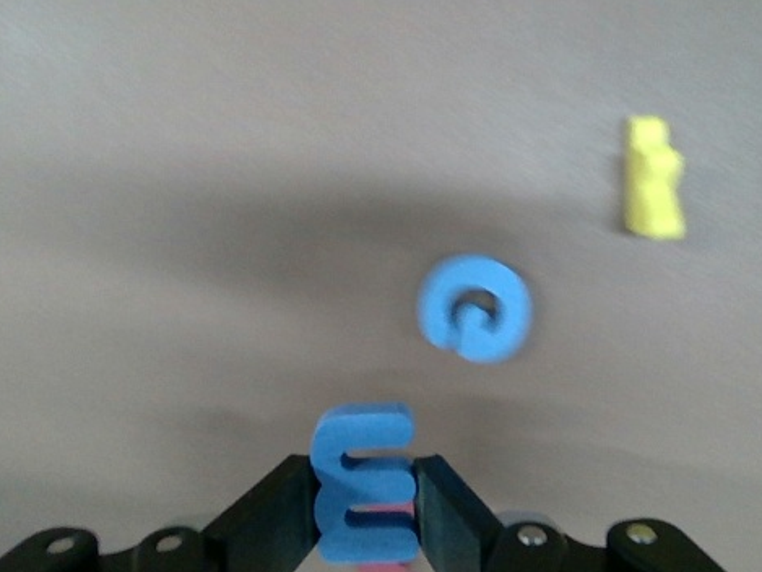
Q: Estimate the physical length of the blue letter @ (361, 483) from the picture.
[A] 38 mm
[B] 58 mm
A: [A] 38 mm
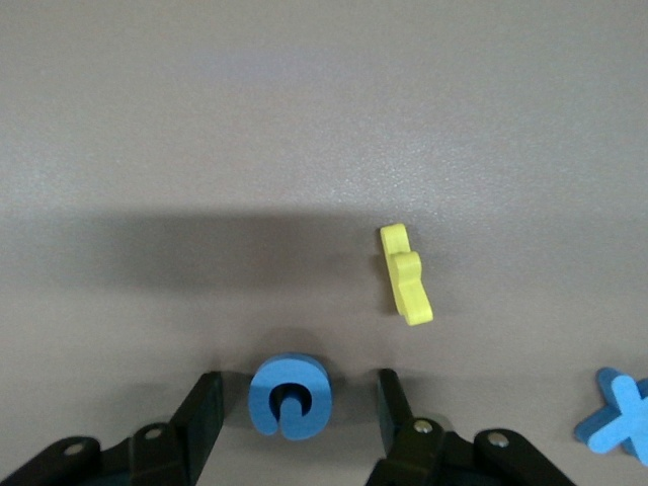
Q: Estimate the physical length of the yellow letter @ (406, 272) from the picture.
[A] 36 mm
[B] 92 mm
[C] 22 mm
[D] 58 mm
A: [A] 36 mm
